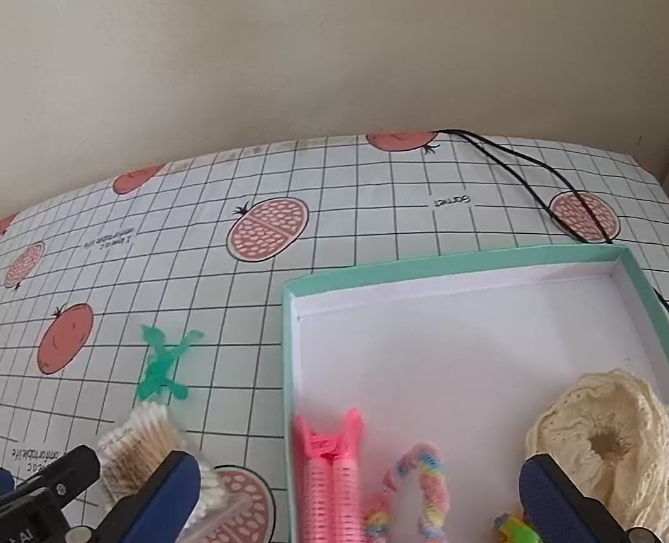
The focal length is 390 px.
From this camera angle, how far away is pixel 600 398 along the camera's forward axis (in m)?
0.153

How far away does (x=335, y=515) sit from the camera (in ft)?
0.467

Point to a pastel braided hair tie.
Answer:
[422, 515]

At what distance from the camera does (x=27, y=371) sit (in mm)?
256

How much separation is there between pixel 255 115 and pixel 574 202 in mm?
344

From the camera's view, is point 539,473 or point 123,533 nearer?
point 123,533

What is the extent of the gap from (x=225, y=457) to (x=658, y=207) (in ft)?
1.362

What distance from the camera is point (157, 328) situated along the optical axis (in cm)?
25.5

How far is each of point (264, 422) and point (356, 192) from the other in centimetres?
19.3

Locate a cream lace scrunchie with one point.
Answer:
(613,452)

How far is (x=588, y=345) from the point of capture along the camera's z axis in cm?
19.8

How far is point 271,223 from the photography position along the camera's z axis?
30.5 centimetres

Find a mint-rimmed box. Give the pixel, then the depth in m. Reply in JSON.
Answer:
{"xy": [657, 300], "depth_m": 0.179}

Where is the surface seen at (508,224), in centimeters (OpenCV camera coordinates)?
(13.0, -3.9, 27.1)

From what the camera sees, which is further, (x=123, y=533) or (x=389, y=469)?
(x=389, y=469)

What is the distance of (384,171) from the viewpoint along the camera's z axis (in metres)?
0.326

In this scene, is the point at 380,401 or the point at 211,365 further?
the point at 211,365

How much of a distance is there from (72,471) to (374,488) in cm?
14.7

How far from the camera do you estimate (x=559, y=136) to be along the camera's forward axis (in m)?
0.383

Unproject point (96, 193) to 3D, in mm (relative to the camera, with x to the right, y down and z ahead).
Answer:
(-286, -107, 399)
